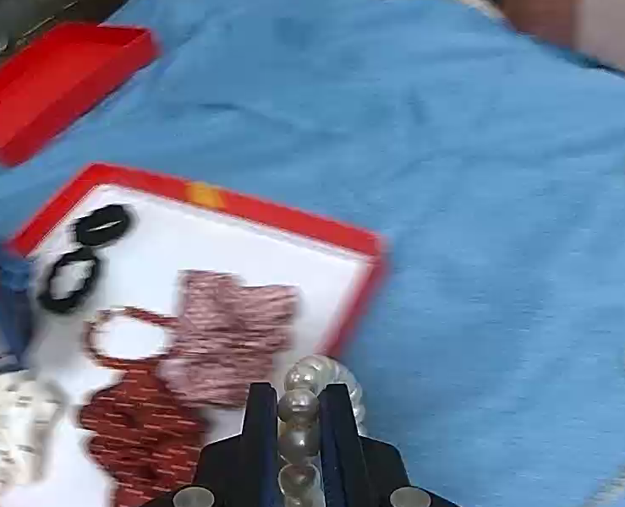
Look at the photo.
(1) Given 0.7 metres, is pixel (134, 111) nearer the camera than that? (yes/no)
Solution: Yes
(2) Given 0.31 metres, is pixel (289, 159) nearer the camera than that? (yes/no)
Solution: No
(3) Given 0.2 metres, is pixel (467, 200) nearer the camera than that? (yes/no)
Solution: No
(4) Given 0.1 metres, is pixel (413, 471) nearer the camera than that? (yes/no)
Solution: No
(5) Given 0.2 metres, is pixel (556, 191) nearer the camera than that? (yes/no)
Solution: No
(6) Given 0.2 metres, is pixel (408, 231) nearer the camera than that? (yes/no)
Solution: No
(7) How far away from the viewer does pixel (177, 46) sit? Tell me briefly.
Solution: About 0.576 metres from the camera.
